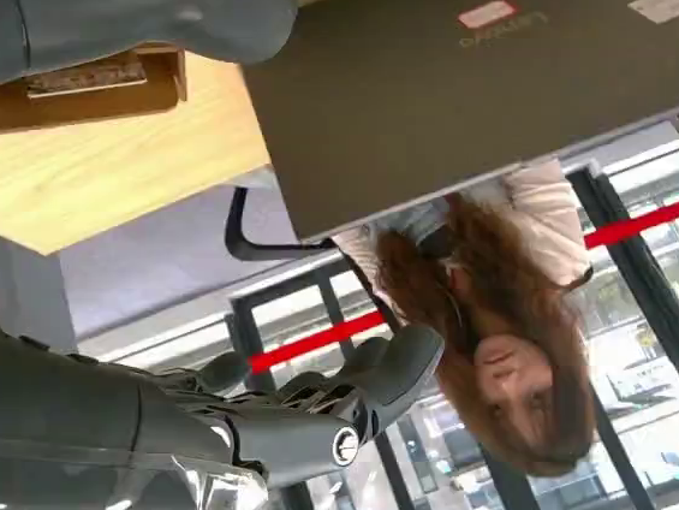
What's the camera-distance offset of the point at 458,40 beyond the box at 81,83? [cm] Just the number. 12.8
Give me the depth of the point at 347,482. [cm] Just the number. 346.4
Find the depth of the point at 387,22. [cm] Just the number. 40.0
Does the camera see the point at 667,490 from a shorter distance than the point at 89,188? No.
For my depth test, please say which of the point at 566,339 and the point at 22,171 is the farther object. point at 566,339
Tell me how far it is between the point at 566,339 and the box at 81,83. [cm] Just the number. 77.6
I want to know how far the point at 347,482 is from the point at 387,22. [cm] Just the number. 350.1
